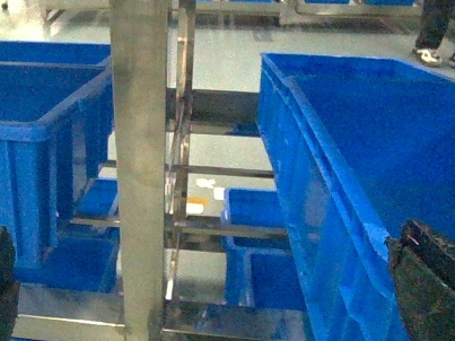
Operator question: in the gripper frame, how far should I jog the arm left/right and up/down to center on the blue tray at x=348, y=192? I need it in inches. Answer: 5.2 to the right, then 5.5 down
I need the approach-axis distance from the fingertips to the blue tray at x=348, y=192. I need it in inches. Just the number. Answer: 8.0
